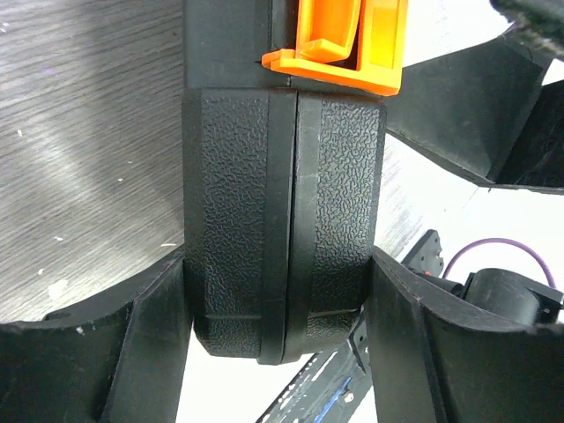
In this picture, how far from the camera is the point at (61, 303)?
186 mm

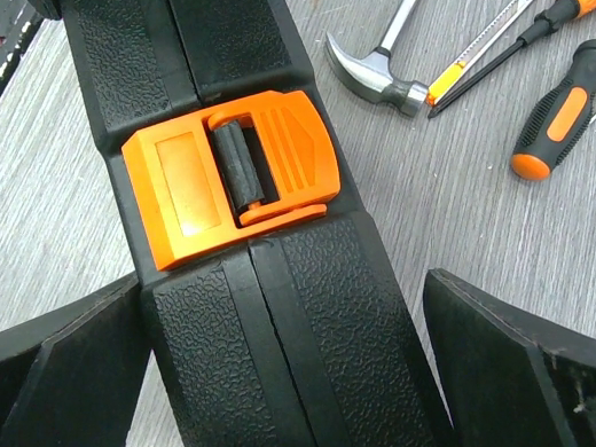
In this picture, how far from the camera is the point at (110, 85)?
124 mm

